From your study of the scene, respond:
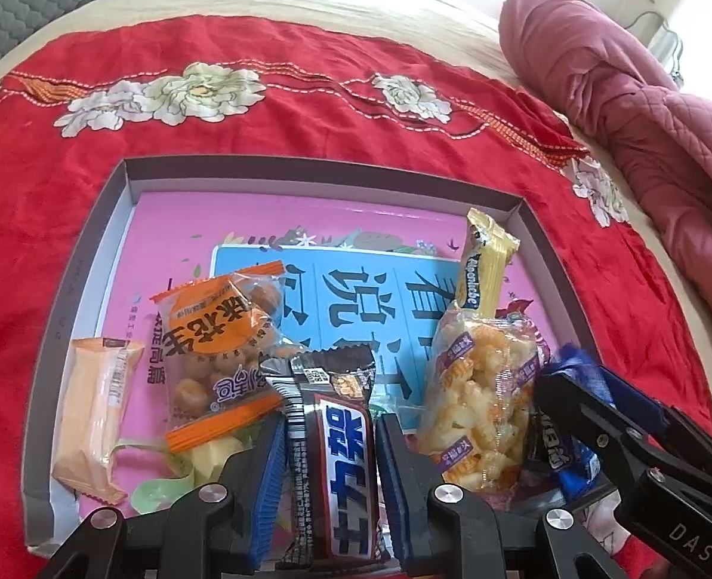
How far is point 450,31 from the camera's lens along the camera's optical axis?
0.725 metres

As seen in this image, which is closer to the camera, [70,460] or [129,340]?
[70,460]

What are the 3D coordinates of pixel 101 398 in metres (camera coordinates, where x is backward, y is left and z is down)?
(-0.121, 0.105, 0.043)

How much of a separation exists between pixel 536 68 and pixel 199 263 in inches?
28.00

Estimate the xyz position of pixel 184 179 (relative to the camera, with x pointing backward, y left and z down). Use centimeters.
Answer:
(-21.8, 11.1, -7.5)

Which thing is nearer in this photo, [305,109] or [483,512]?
[483,512]

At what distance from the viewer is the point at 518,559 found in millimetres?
58

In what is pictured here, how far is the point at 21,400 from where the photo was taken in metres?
0.121

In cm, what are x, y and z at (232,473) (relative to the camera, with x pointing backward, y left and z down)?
(-8.0, 3.1, 4.5)

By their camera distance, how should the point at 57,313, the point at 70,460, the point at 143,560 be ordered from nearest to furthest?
1. the point at 143,560
2. the point at 70,460
3. the point at 57,313

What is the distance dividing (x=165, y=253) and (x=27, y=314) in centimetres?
9.1

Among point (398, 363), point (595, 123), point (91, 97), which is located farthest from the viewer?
point (595, 123)

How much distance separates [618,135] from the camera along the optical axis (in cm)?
53.4

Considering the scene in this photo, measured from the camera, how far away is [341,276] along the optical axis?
21.6 cm

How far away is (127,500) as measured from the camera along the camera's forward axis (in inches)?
4.37

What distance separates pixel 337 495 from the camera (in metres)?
0.102

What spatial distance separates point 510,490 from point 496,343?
0.068 meters

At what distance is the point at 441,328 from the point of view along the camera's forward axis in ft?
0.549

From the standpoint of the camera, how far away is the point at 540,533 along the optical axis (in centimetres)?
5.9

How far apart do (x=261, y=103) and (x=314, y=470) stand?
30.4 cm

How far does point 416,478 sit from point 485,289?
0.457 feet

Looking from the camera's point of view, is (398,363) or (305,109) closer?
(398,363)

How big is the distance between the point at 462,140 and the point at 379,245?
0.197 m
